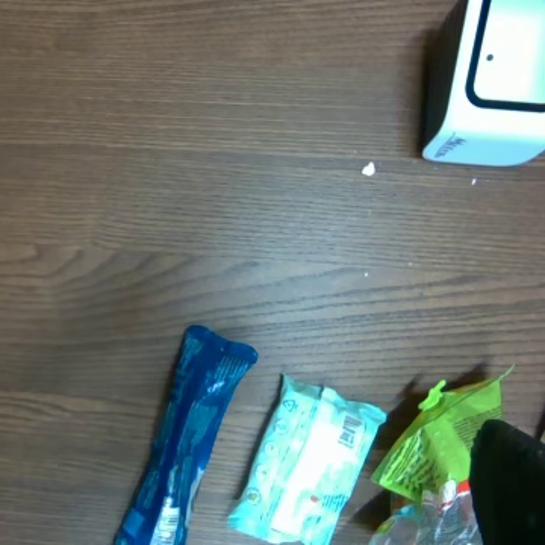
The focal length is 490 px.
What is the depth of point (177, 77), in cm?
42.5
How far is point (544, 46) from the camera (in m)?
0.342
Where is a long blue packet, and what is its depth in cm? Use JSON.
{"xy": [218, 361], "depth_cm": 37.7}
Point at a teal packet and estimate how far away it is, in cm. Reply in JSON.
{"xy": [321, 429], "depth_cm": 37.3}
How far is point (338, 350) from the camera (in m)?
0.408
